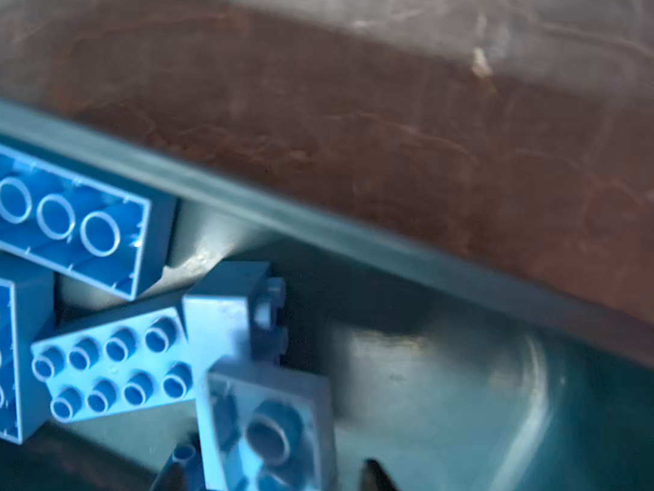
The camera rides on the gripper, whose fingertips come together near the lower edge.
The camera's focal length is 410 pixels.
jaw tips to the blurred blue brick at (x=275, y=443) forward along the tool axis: 1.5 cm.
